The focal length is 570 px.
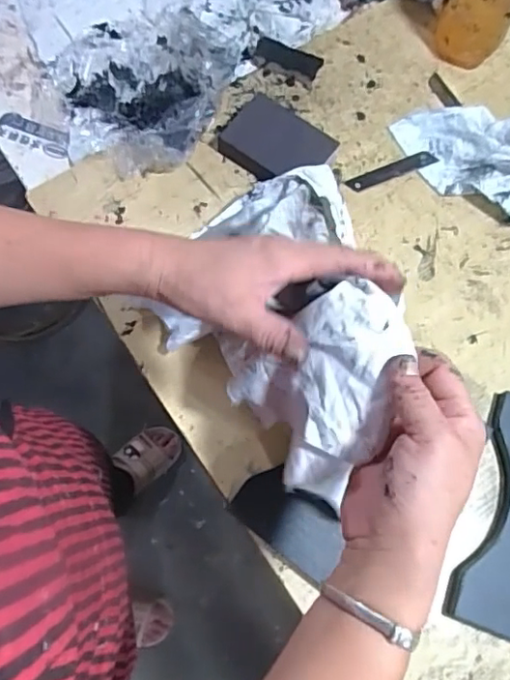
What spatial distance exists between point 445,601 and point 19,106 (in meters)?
0.615

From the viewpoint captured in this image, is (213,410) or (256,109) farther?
(256,109)

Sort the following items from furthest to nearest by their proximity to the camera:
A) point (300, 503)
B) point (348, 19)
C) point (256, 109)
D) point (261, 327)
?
point (348, 19) > point (256, 109) > point (300, 503) > point (261, 327)

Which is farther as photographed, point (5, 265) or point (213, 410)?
point (213, 410)

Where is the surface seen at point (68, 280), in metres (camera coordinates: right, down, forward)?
(-0.117, -0.038, 0.350)

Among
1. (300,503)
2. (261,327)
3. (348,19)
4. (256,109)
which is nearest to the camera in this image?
(261,327)

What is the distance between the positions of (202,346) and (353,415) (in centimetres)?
19.9

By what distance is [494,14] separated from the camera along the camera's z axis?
54.7cm

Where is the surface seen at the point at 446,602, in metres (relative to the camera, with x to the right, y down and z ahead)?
(0.152, 0.208, 0.465)

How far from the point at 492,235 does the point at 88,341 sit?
43.06 inches

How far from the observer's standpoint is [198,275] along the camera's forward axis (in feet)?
1.116

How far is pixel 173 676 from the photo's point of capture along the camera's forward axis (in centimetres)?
118.3

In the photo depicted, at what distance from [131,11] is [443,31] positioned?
1.117ft

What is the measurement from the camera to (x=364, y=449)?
0.342m

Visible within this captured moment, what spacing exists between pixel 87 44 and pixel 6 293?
368 millimetres

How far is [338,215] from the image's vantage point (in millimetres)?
521

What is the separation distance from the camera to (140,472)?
1.230 m

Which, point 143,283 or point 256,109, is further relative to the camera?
point 256,109

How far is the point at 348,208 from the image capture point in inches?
21.71

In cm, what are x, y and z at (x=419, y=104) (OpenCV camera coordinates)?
(17.6, -25.5, 61.4)

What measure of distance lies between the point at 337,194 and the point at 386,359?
0.817ft

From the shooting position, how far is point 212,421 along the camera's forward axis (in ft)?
1.618

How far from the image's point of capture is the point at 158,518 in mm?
1265
